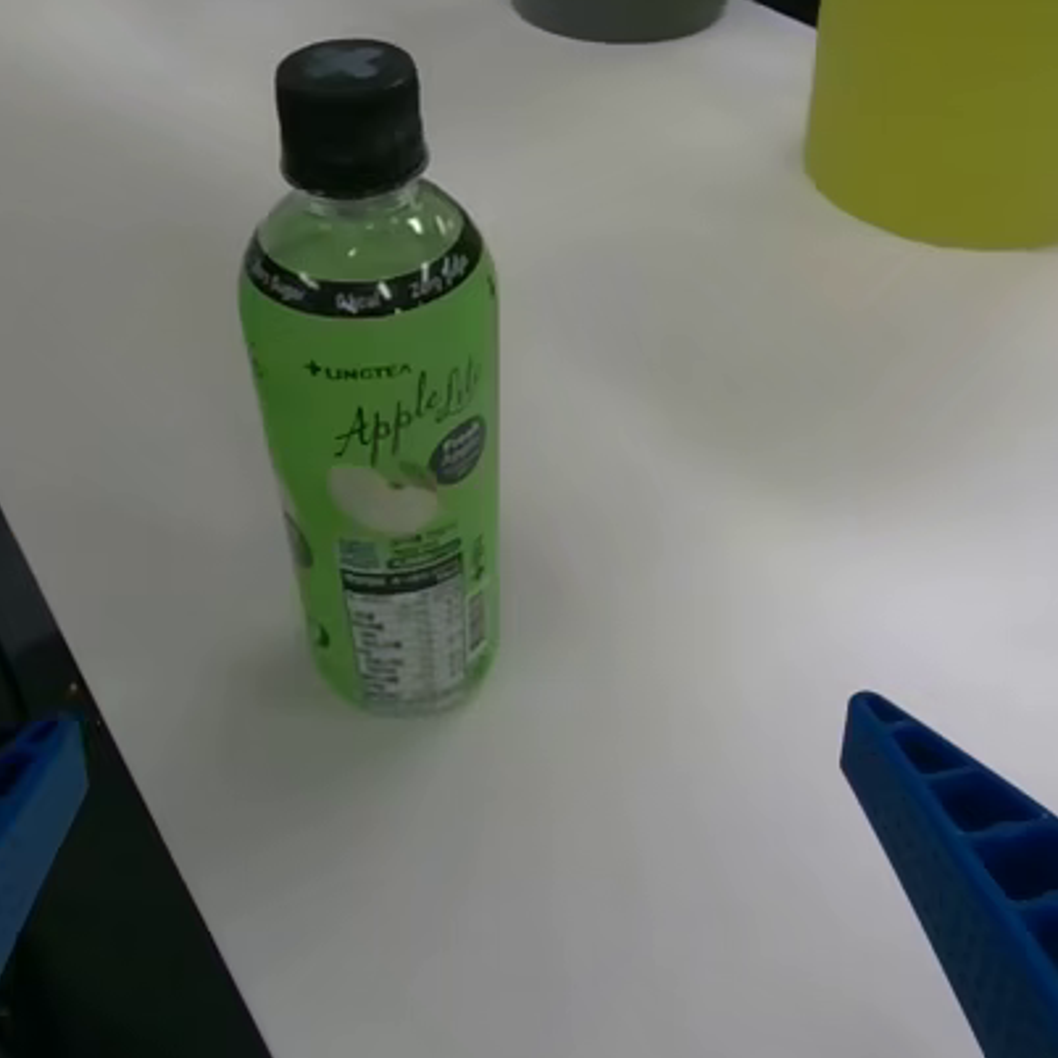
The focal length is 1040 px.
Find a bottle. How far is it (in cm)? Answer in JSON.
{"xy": [377, 451], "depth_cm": 24.7}
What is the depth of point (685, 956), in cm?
27.4
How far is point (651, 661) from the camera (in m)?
0.344
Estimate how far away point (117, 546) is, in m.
0.386
